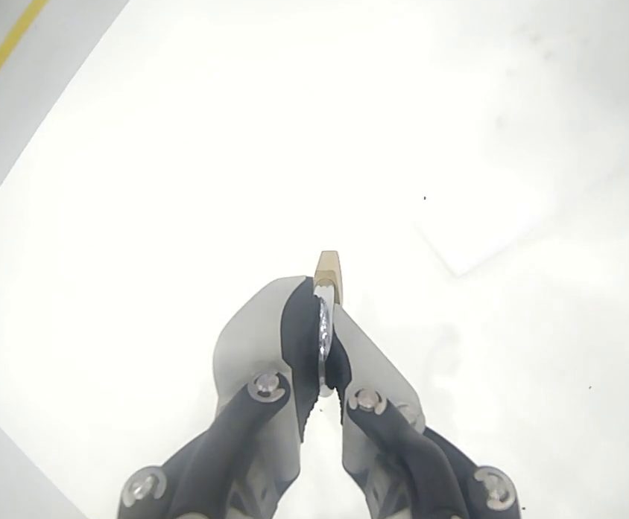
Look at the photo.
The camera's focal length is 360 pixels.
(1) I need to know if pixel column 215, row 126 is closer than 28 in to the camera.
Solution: Yes.
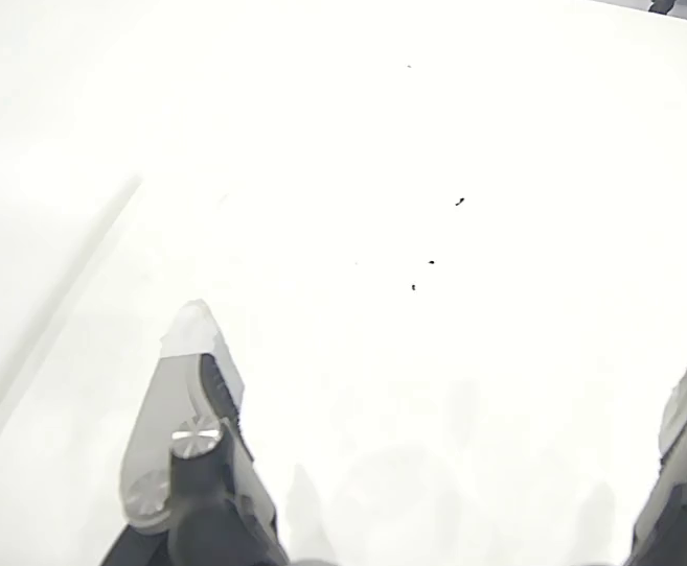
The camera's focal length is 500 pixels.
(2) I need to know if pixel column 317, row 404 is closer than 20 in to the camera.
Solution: Yes.
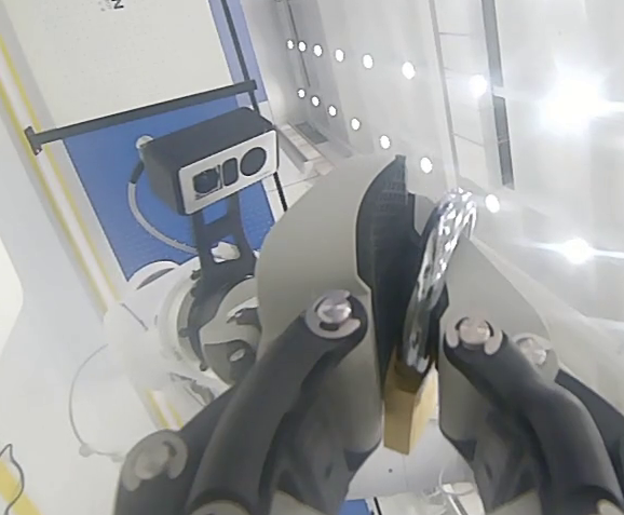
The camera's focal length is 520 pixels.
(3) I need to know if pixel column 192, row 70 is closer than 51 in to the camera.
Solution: No.
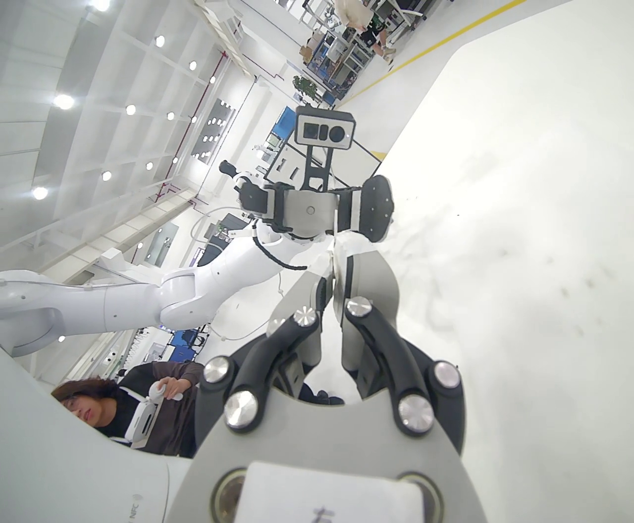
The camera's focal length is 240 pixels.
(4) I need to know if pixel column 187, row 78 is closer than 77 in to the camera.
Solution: No.
